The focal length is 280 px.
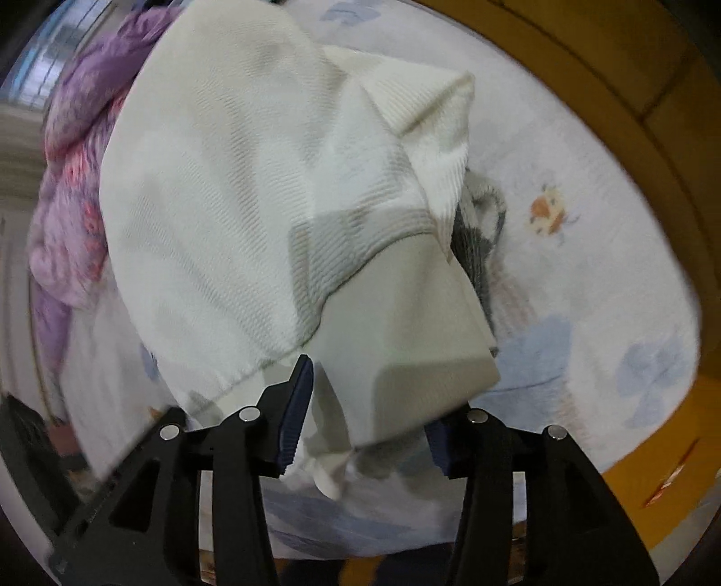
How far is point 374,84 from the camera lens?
10.9 cm

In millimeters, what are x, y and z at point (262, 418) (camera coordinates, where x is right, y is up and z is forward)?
(-29, -37, 73)

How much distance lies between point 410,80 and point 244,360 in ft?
0.596

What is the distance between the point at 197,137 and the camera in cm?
12.4

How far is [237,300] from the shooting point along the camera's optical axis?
142mm

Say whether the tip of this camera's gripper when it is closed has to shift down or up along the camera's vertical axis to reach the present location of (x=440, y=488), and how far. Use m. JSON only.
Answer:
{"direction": "down", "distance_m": 0.175}

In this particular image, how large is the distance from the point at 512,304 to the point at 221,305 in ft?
0.714

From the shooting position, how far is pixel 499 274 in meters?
0.209

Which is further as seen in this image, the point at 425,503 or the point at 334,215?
the point at 425,503

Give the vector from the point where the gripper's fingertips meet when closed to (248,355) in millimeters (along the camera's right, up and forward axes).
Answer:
(-67, -1, 23)

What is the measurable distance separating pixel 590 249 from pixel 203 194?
29.4 centimetres

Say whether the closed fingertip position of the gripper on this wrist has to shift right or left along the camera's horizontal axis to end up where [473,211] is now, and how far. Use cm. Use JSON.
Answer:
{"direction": "right", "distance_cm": 6.4}

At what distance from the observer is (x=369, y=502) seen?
0.260 m

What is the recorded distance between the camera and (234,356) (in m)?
0.156

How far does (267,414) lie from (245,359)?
0.086 m

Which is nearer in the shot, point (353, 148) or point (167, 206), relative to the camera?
point (353, 148)

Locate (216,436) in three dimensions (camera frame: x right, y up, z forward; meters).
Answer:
(-0.041, -0.041, 0.064)

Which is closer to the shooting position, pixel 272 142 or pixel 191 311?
pixel 272 142

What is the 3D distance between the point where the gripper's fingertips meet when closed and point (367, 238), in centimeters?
6.1

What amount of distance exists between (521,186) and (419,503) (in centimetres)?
34.1

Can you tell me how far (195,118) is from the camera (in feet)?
0.397

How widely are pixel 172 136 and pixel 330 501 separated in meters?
0.403

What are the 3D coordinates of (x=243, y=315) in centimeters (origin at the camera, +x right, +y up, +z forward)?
(-6.4, -1.2, 14.4)

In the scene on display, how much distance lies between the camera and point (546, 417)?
0.195 metres

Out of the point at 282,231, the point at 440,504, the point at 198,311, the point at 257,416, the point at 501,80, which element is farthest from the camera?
the point at 440,504

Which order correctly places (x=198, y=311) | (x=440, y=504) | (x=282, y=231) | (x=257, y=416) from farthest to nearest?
(x=440, y=504), (x=198, y=311), (x=282, y=231), (x=257, y=416)

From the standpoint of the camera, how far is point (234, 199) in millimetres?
131
